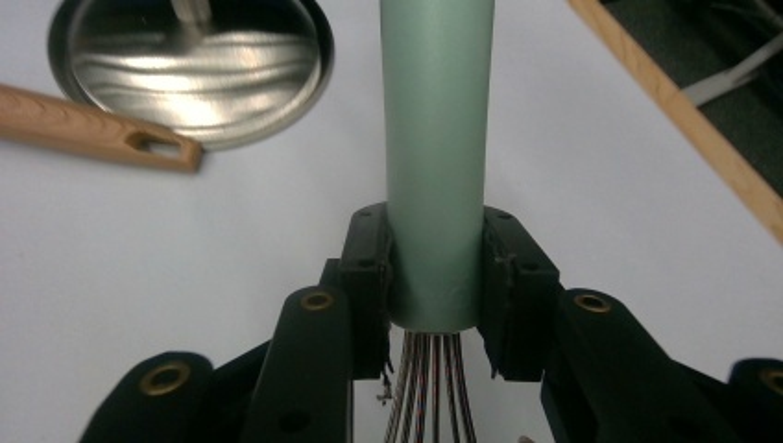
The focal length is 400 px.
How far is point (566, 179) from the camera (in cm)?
24.1
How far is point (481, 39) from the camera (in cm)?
8.2
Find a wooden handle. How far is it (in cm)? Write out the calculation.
Location: (91, 130)
Opposite edges: (91, 158), (103, 111)
Size in the image = sqrt((103 - 91)**2 + (158 - 111)**2) = 49 px
True size ~ 2.2 cm
Distance from the camera = focal length * true size / size in the image = 400 * 2.2 / 49 = 18.0 cm
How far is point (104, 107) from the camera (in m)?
0.20
